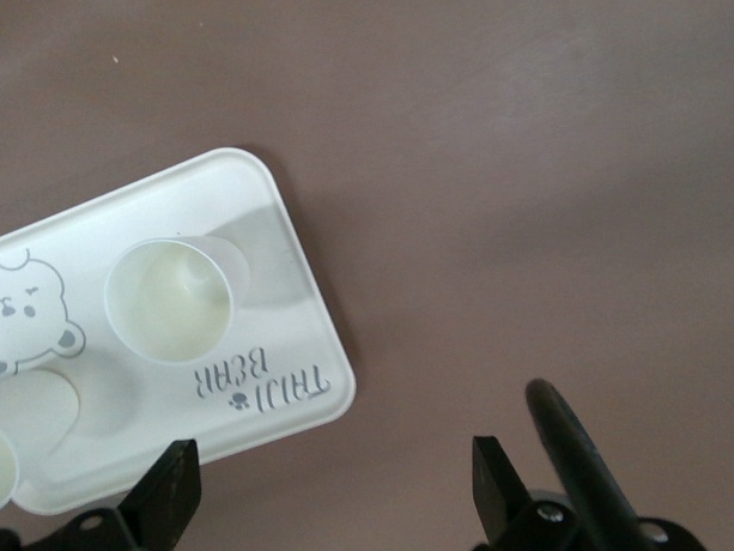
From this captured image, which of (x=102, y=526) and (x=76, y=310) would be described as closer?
(x=102, y=526)

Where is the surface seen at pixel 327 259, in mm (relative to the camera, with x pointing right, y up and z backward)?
(-29, 12, -346)

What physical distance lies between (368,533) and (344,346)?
0.575ft

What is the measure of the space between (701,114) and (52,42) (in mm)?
451

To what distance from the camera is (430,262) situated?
34.7 cm

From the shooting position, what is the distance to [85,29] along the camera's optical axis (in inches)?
12.17

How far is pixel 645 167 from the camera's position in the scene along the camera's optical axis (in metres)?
0.331

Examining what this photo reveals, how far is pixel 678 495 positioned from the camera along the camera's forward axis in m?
0.393

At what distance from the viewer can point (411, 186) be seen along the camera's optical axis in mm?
334

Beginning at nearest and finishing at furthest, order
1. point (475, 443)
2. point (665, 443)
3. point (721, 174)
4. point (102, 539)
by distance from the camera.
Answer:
point (102, 539) → point (475, 443) → point (721, 174) → point (665, 443)

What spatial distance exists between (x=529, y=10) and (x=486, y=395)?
11.11 inches

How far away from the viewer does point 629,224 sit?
34.0 centimetres

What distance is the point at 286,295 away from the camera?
0.349 metres

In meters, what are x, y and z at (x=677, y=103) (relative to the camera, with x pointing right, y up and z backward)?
(0.217, 0.120, -0.321)

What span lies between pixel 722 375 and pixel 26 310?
550mm

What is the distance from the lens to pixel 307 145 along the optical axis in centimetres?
32.7

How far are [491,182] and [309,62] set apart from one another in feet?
0.499

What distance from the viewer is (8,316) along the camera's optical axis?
13.95 inches

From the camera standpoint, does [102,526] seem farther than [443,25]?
No

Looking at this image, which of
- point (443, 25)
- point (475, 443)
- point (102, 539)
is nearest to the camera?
point (102, 539)

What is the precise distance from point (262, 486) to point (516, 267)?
27.6cm

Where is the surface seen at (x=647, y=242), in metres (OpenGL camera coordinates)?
(0.209, 0.025, -0.344)

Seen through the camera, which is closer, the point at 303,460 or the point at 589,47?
the point at 589,47
